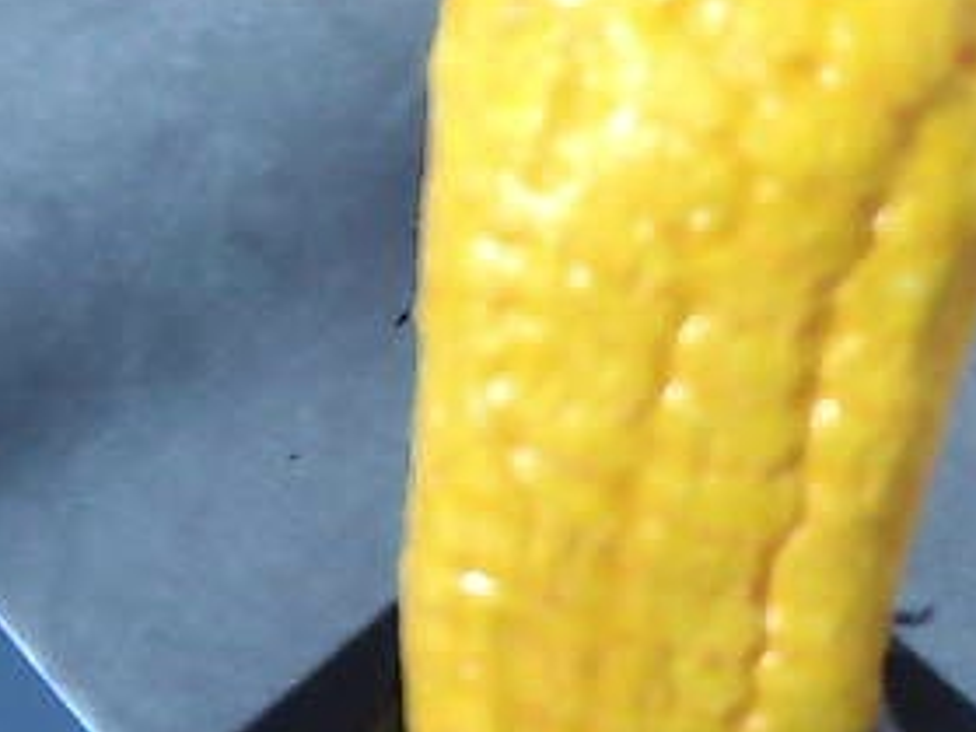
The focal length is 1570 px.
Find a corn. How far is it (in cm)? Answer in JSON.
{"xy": [708, 446], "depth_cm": 8.7}
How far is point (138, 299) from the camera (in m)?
0.554
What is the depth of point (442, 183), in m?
0.090
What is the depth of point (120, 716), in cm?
47.3
